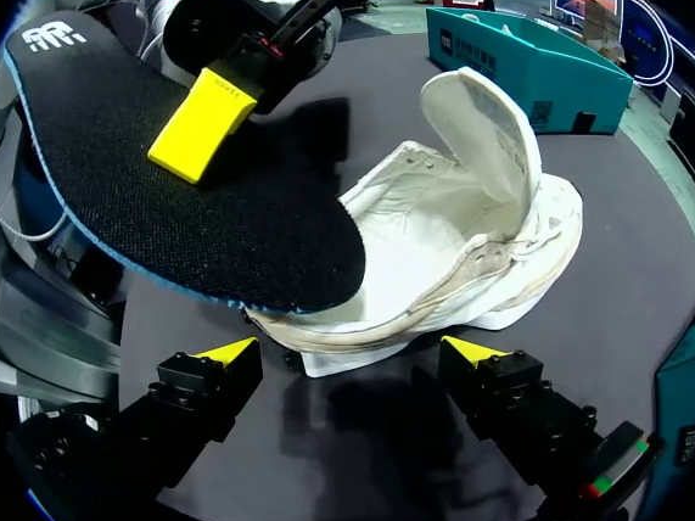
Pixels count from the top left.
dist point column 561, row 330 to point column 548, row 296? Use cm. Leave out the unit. 3.5
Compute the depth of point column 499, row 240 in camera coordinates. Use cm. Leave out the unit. 10.1
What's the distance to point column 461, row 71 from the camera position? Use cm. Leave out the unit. 7.3
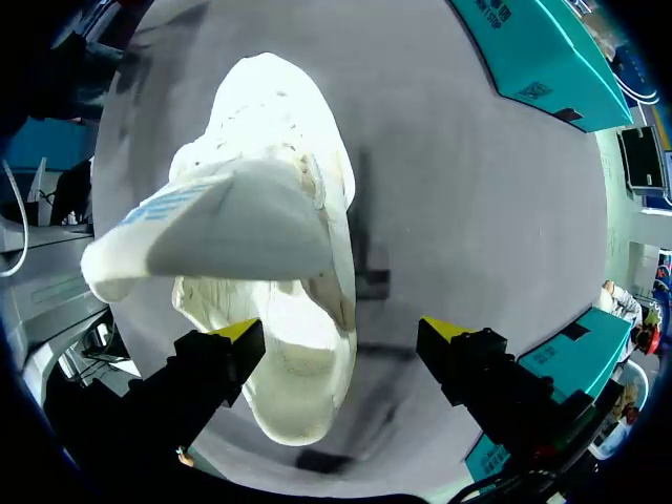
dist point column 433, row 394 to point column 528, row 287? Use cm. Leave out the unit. 18.8
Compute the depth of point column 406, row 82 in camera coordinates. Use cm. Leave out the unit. 17.8
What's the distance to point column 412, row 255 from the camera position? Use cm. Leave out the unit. 19.8
